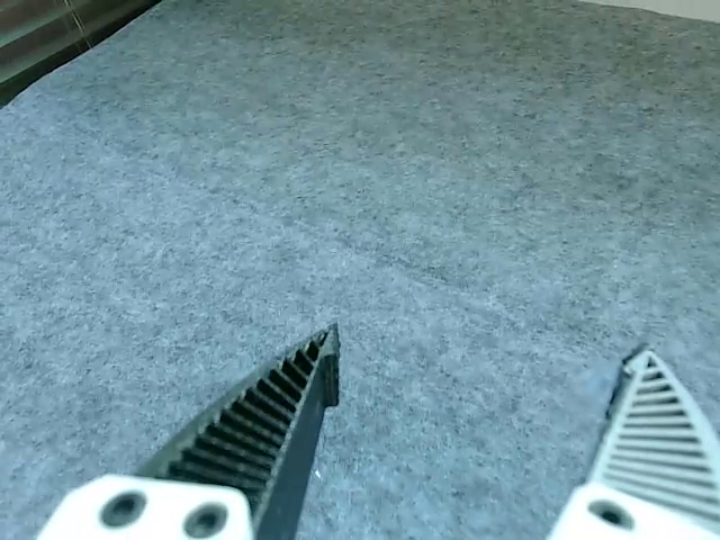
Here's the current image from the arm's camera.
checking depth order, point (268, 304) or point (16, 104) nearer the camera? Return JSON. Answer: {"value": "point (268, 304)"}
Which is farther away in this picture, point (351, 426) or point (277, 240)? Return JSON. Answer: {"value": "point (277, 240)"}
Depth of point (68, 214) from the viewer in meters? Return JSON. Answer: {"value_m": 0.30}
